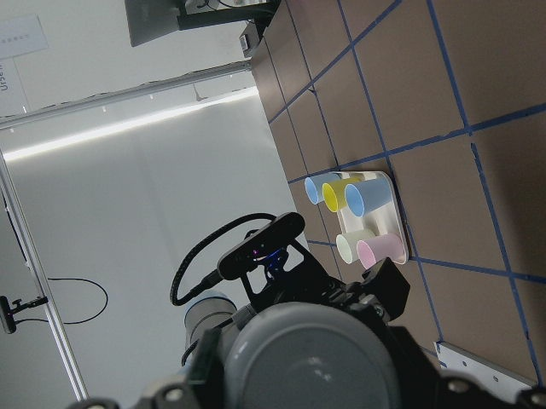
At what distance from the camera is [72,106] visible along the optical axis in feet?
4.850

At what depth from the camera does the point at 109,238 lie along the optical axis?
2.181 meters

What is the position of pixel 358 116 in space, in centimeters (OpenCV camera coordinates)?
(18.9, -19.9, 89.3)

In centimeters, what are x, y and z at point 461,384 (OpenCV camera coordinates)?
(5.1, 4.9, 10.7)

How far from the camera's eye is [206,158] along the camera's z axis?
2.281m

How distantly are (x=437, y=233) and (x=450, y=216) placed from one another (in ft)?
0.200

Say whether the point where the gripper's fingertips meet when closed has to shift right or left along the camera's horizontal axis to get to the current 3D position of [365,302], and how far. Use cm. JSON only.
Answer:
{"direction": "right", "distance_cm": 4.2}

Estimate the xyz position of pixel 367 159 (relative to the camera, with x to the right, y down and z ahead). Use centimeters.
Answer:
(21.5, -10.4, 92.2)

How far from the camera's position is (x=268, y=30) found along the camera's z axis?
1222 mm

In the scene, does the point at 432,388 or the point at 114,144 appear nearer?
the point at 432,388

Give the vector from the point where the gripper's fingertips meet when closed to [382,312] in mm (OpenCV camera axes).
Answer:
(52, 6, 75)

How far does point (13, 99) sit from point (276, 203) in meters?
1.630

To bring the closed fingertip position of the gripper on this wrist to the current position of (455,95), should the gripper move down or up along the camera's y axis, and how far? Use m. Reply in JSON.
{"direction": "up", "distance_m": 0.226}

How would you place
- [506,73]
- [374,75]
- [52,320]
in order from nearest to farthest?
[506,73] < [374,75] < [52,320]

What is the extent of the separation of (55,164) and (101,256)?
0.551 meters

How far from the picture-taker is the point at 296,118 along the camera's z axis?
1234mm

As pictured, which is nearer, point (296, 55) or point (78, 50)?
point (296, 55)

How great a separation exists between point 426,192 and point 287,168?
30.05 inches

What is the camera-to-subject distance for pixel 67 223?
7.017 feet

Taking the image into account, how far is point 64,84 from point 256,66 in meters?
1.468

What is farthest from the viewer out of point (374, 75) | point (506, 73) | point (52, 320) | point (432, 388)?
point (52, 320)

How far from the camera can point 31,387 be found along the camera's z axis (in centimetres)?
205.8

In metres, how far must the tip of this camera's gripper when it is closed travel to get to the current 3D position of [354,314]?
0.038

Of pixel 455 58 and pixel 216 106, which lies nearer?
pixel 455 58

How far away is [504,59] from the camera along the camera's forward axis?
1.686 ft

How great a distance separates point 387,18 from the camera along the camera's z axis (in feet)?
2.298

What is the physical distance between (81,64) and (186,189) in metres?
0.978
